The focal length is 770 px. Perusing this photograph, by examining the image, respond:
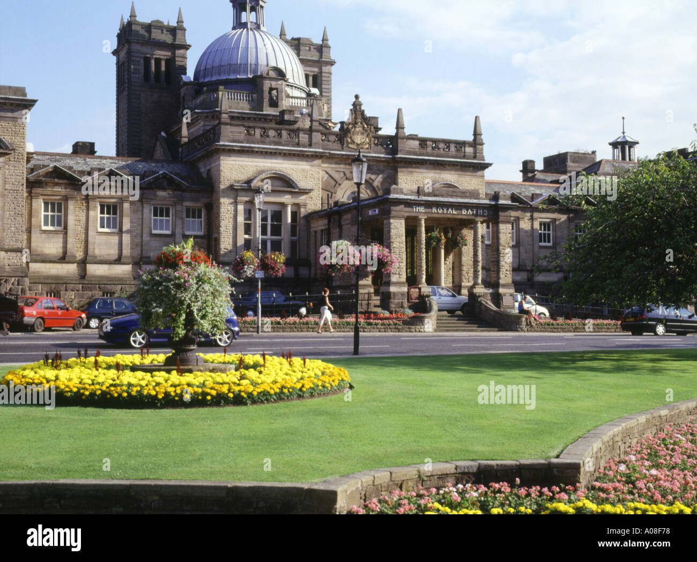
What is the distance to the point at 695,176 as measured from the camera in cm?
2089

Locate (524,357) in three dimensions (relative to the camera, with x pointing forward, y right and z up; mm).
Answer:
(20844, 4765, -2081)

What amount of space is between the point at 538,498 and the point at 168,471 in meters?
3.71

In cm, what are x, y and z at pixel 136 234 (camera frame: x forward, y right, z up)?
(4506, -1237, 271)

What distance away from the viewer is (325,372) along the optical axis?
45.5 ft

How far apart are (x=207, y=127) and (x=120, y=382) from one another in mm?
42885

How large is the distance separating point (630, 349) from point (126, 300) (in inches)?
895

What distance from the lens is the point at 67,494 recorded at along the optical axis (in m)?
7.00

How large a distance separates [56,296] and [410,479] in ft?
128

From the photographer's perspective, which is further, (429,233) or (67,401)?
(429,233)

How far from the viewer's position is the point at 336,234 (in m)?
44.8

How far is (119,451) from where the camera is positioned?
27.4 feet

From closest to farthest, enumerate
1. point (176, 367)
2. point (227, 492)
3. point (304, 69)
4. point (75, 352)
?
point (227, 492) → point (176, 367) → point (75, 352) → point (304, 69)

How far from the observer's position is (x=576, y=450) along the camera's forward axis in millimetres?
8672

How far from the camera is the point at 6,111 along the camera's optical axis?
40.5 m

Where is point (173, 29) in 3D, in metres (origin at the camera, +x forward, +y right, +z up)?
(62.81, -14.27, 20.48)

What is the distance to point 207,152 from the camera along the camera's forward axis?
4616 cm

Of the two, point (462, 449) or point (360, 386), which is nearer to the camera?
point (462, 449)

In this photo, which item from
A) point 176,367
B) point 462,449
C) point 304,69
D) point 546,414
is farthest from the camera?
point 304,69

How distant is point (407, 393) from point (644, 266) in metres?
10.2

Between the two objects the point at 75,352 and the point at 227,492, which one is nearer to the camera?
the point at 227,492

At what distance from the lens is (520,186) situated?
5853cm

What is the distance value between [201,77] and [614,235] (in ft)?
144
